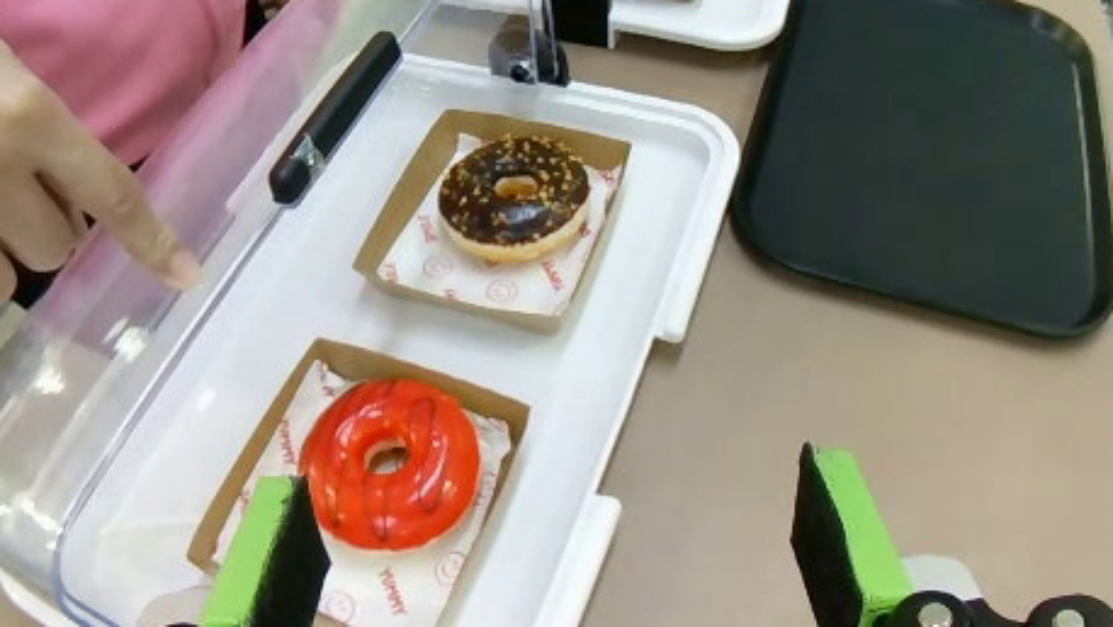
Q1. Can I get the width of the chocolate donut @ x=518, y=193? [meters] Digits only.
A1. 0.09

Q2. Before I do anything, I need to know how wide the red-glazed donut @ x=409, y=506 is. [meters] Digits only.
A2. 0.09

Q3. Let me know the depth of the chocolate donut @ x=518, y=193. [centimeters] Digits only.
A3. 54

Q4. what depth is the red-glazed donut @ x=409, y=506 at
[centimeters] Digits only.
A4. 40

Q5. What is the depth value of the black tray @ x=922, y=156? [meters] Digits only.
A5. 0.56

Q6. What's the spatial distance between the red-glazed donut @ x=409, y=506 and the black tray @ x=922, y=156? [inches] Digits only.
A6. 16

